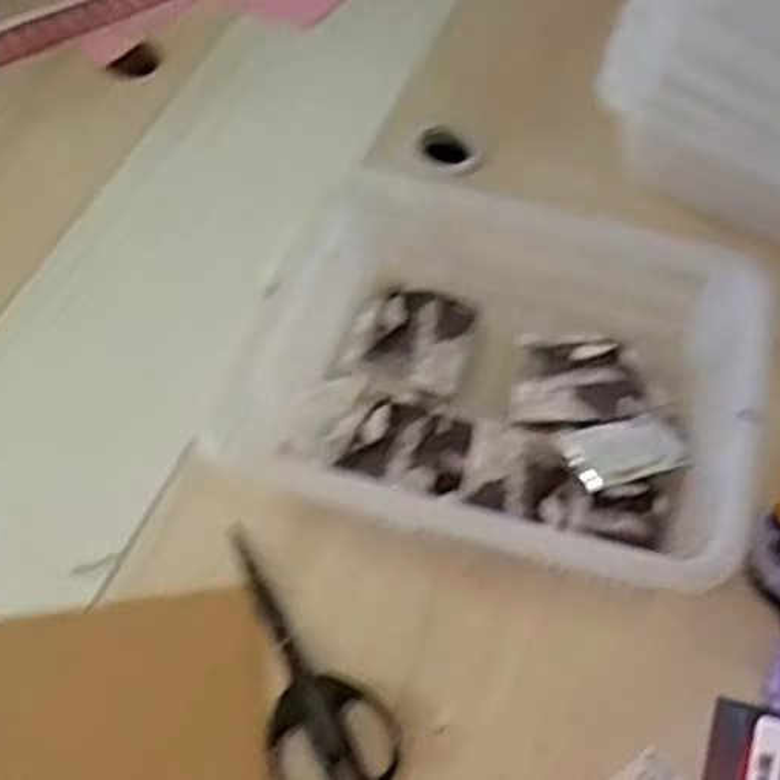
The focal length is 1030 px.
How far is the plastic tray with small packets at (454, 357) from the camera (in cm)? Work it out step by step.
Endpoints: (242, 353), (756, 481)
Actual size: about 37.6 cm
Size in the image = sqrt((756 - 242)^2 + (481 - 353)^2) = 530 px
Distance from the camera = focal length * actual size / size in the image = 1030 * 37.6 / 530 = 73.1 cm
